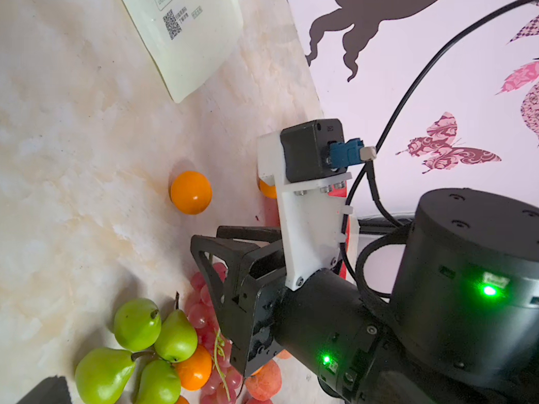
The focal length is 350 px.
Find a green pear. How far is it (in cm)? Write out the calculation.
Pixel: (103, 372)
Opposite edges: (78, 362), (124, 387)
Span in the image = sqrt((124 - 78)**2 + (387 - 362)**2) = 52 px
Physical span ~ 3.0 cm
Depth = focal length * physical span / span in the image = 350 * 3.0 / 52 = 20.2 cm
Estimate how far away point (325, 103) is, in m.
0.690
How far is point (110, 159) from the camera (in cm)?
22.9
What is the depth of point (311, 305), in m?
0.203
